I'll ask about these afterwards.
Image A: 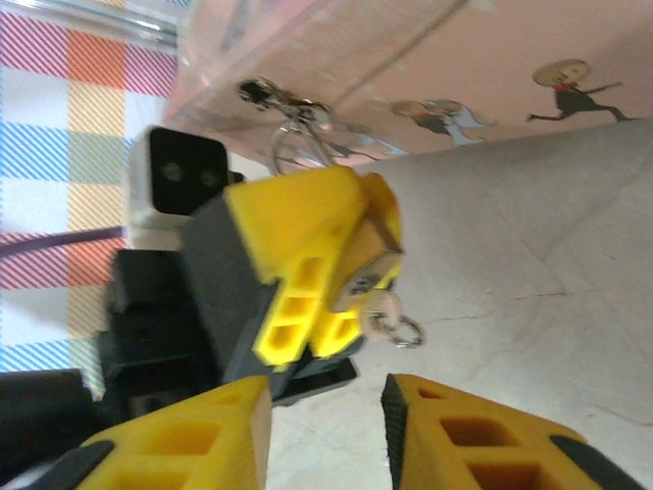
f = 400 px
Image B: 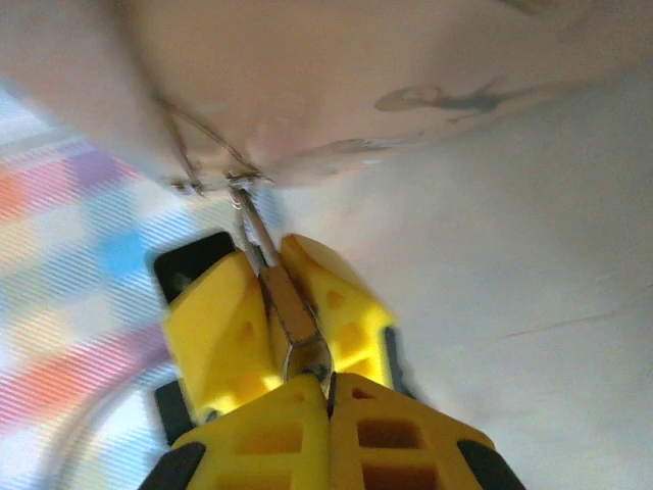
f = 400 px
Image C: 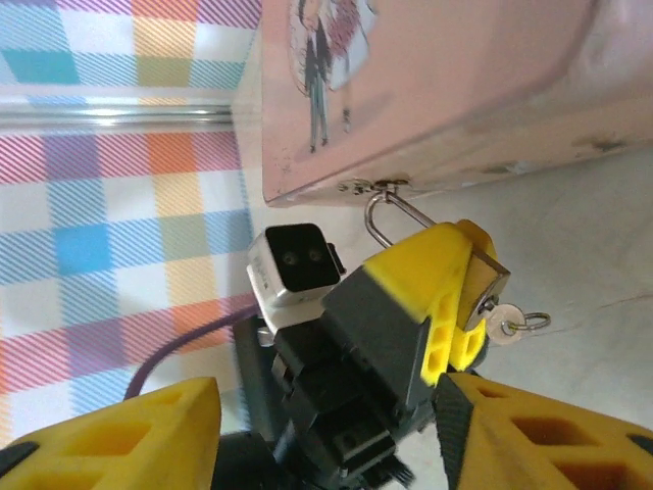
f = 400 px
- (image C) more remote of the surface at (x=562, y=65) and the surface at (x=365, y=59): The surface at (x=365, y=59).
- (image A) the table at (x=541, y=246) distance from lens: 17.6 cm.
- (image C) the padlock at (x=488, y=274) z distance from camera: 14.9 cm.
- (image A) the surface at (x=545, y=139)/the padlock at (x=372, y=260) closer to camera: The padlock at (x=372, y=260).
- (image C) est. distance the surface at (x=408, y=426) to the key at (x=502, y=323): 5.7 cm.
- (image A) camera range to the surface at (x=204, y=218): 12.9 cm.
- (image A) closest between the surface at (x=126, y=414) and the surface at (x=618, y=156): The surface at (x=126, y=414).
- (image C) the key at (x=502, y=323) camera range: 15.1 cm.
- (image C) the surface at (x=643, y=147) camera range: 16.3 cm.
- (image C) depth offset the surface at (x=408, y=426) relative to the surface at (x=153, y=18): -40.1 cm.
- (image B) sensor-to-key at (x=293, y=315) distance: 9.0 cm.
